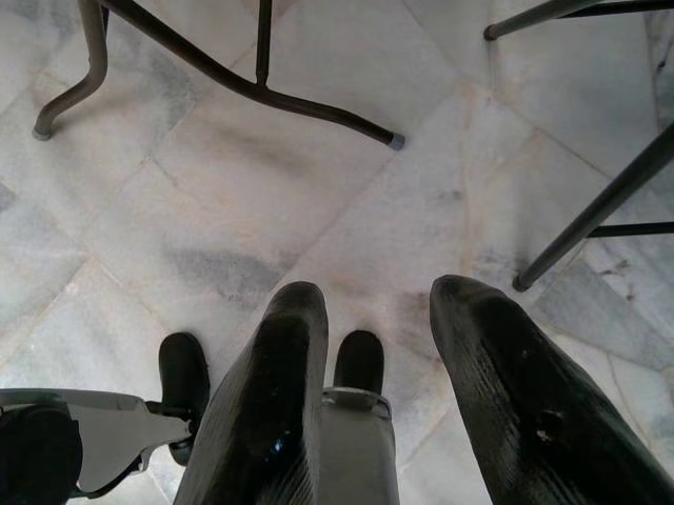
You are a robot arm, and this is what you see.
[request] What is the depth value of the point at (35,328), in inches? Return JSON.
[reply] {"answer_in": 27.3}
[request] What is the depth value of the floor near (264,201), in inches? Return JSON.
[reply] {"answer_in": 27.4}
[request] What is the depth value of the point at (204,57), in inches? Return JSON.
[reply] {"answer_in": 20.0}
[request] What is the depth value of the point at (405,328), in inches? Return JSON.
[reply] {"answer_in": 25.6}
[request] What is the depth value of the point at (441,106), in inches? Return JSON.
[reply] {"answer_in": 27.6}
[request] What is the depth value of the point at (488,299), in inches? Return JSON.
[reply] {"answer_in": 3.3}
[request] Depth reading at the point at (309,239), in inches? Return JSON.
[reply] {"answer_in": 26.9}
